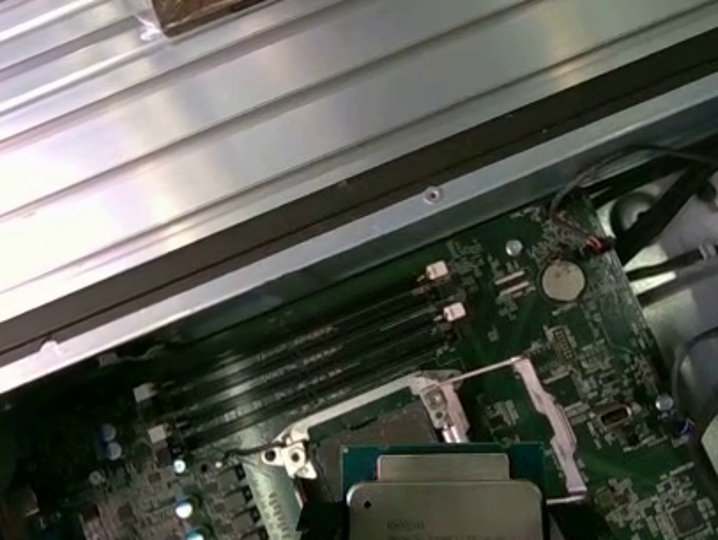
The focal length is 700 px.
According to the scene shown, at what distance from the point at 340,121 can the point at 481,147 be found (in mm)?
190

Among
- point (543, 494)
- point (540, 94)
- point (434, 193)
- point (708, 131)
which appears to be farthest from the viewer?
point (540, 94)

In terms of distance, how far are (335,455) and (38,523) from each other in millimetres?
141

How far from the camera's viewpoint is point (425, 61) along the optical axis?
1.224ft

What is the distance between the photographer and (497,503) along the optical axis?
0.146 m

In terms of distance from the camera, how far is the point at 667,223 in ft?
1.125

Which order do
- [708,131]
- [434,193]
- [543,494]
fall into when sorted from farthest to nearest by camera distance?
[708,131] → [434,193] → [543,494]

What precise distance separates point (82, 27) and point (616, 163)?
30.0 cm

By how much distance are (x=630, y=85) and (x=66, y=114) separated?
310mm

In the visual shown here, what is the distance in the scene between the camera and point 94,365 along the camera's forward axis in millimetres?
307

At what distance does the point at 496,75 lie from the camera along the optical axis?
368mm

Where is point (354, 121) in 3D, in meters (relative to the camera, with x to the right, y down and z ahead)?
(-0.002, -0.080, 0.374)

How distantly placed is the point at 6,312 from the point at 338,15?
0.785 ft

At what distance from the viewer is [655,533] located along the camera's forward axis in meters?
0.321

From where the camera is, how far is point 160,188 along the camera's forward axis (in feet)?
1.246

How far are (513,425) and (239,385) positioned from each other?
0.132 m

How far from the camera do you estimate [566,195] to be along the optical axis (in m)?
0.337

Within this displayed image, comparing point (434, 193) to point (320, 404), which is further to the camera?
point (320, 404)

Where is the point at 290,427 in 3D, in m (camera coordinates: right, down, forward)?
(-0.032, 0.075, 0.339)

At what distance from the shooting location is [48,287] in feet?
1.244

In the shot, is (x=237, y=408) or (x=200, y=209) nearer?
(x=237, y=408)

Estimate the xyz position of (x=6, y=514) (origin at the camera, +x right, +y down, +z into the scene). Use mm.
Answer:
(-156, 108, 322)
